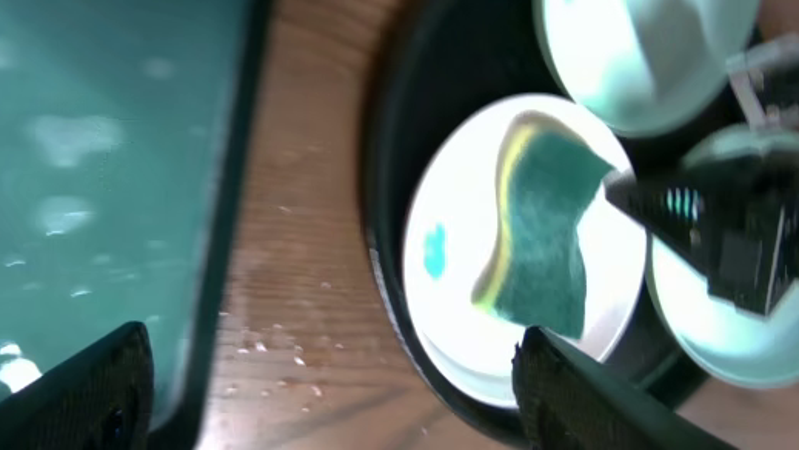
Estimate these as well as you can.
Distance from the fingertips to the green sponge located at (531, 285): 23.9 centimetres.
